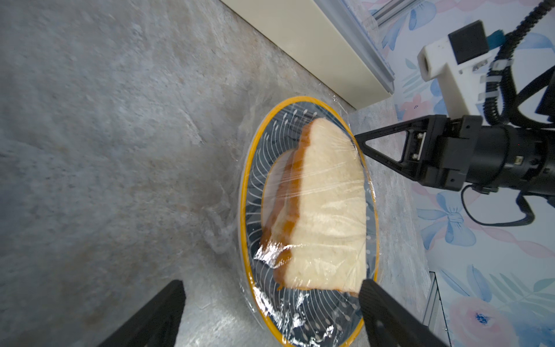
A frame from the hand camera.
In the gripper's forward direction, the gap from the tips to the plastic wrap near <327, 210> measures 6.5 cm.
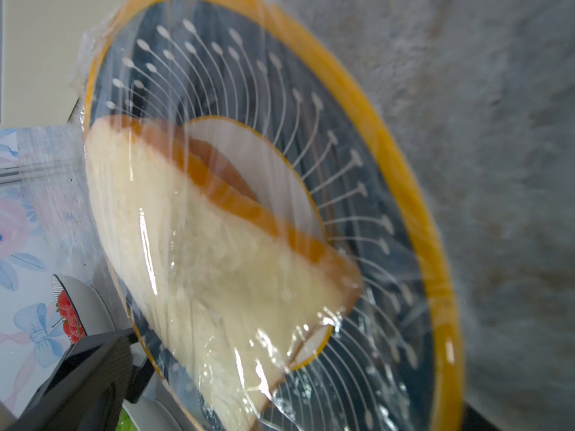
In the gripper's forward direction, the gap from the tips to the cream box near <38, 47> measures 12.7 cm.
